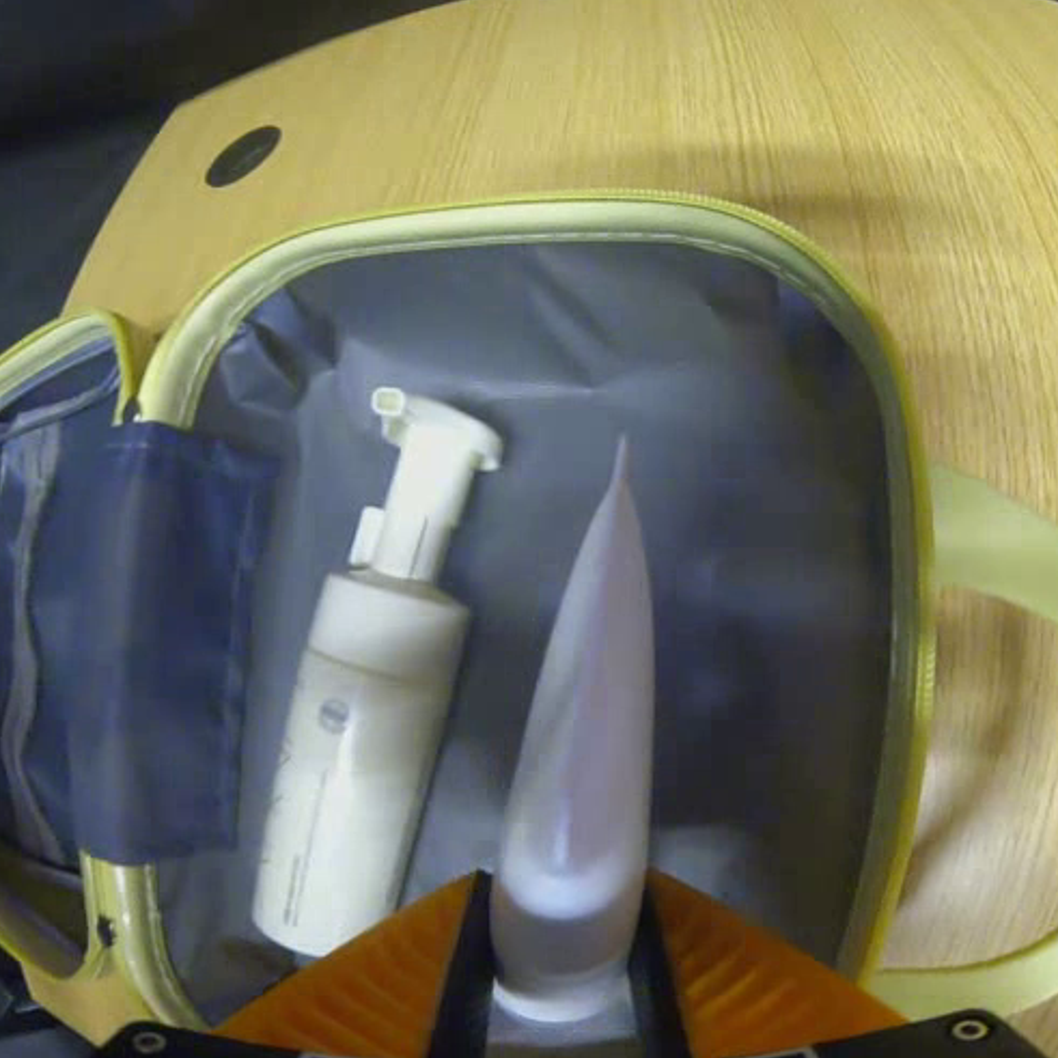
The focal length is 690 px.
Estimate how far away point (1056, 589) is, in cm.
12.2
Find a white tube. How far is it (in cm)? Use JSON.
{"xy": [587, 716], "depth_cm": 11.3}
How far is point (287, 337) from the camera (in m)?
0.204
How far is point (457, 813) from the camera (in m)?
0.207
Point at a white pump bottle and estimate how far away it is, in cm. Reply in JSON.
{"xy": [367, 738], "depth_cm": 18.6}
